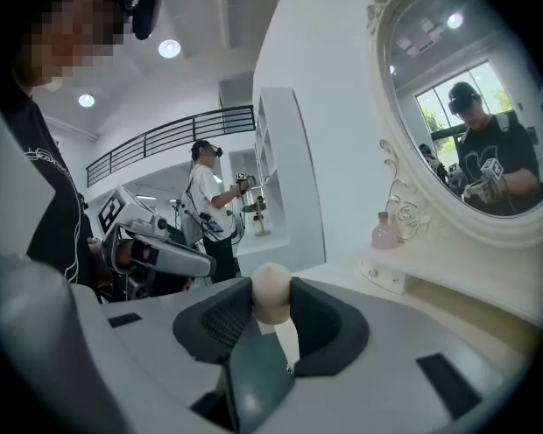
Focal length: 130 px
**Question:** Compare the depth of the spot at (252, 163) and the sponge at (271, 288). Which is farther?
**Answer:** the spot at (252, 163)

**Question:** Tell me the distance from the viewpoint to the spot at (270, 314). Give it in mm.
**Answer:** roughly 96 millimeters

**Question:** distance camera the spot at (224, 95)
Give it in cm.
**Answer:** roughly 273.8 centimeters

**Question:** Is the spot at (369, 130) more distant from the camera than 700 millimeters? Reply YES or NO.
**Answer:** NO

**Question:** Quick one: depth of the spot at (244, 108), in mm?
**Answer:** roughly 2704 millimeters

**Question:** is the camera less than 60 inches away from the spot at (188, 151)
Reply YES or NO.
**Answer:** NO

